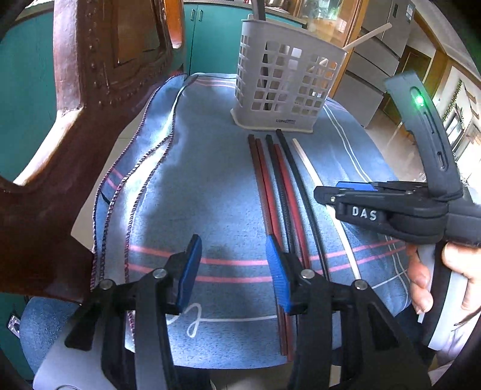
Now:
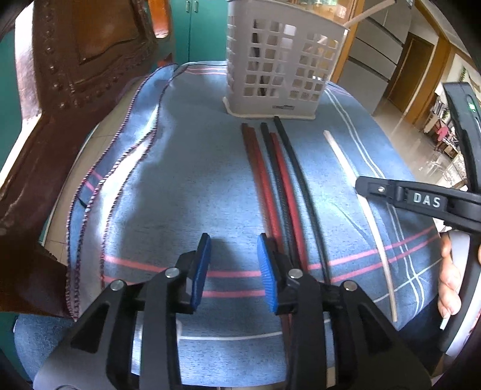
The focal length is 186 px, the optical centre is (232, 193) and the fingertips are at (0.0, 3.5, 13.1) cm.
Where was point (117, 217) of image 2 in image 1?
[141, 211]
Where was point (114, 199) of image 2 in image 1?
[138, 195]
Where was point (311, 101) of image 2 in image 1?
[310, 116]
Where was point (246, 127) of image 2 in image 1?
[253, 137]
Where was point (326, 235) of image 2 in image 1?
[323, 232]
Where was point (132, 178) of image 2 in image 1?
[154, 177]
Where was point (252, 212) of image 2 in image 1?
[261, 211]
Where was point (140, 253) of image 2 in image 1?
[164, 242]
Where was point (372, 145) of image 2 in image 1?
[364, 157]
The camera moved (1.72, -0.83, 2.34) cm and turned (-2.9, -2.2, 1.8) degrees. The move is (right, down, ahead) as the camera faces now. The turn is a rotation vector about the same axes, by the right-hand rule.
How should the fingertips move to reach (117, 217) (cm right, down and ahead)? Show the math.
In image 1: (141, 211)
Lens distortion: too large to triangulate
Depth by eye ≈ 11.9 cm
Right of the camera ≈ -8.6 cm
Down from the camera ≈ 1.8 cm
Offset = (right, down, depth) - fingertips = (-8.6, 1.8, 11.9) - (0.0, 3.5, 13.1) = (-8.6, -1.7, -1.2) cm
Between the fingers? no
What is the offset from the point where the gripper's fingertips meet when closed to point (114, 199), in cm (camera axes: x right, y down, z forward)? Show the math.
In image 1: (138, 195)
Lens distortion: too large to triangulate
Depth by eye ≈ 12.6 cm
Right of the camera ≈ -9.3 cm
Down from the camera ≈ 0.5 cm
Offset = (right, down, depth) - fingertips = (-9.3, 0.5, 12.6) - (0.0, 3.5, 13.1) = (-9.3, -3.0, -0.5) cm
Between the fingers? no
